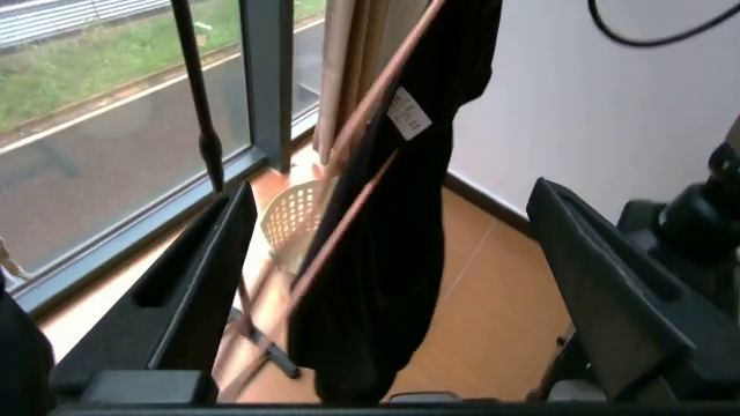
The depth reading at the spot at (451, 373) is 1.20m.
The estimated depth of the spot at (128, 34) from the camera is 0.98m.
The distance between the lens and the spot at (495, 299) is 1.40m.
